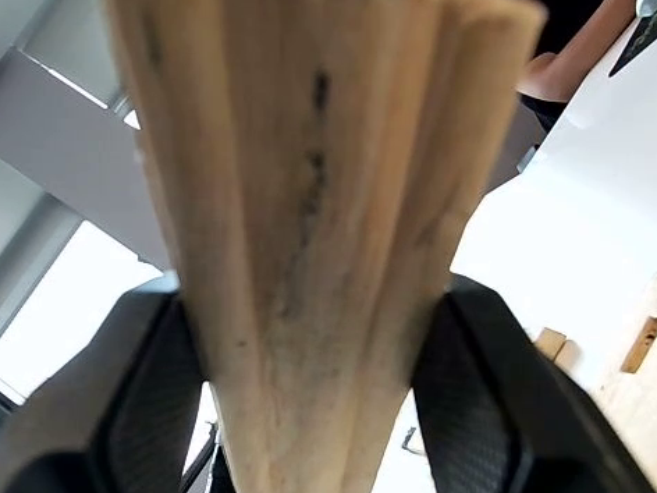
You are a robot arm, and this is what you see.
I want to know how far the spot at (222, 376) is from the camera.
Answer:
Depth: 8.0 cm.
I want to know how far the spot at (384, 199) is from the camera.
Answer:
Depth: 6.4 cm.
I want to know how far the spot at (625, 393) is from the camera.
Answer:
Depth: 22.1 cm.
I want to know how far the spot at (112, 341) is from the camera.
Answer:
Depth: 6.1 cm.
